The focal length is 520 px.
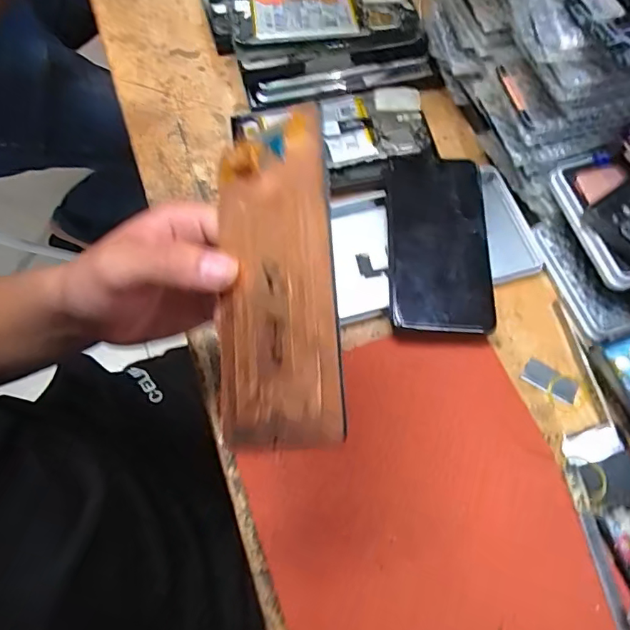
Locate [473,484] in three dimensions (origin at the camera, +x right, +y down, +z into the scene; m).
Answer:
(0.107, 0.115, 0.352)

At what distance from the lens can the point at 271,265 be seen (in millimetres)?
238

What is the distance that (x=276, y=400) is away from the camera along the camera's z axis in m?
0.22

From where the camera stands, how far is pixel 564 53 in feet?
1.11

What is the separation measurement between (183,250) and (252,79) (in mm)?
286

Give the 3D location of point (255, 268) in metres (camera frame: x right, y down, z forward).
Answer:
(-0.029, -0.022, 0.246)

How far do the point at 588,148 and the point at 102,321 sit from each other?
0.36m

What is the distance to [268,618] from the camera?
320 mm

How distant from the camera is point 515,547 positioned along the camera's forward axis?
1.097 feet

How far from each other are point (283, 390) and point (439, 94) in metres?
0.39

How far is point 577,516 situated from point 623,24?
1.023 ft

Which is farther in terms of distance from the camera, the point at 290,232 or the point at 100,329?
the point at 100,329

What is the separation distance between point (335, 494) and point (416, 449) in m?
0.06

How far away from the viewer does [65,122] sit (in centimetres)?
73.0

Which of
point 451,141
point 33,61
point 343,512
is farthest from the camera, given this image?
point 33,61

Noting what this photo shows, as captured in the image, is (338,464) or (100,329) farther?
(338,464)

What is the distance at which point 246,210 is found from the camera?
258 mm

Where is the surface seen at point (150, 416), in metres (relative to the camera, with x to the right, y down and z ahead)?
(-0.174, 0.107, 0.539)

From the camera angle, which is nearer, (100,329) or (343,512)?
(100,329)

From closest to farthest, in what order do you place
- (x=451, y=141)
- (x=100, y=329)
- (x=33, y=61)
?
(x=100, y=329), (x=451, y=141), (x=33, y=61)

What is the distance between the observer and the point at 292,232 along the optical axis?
0.770 feet

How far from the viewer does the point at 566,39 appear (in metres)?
0.34

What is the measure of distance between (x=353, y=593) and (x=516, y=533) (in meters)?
0.11
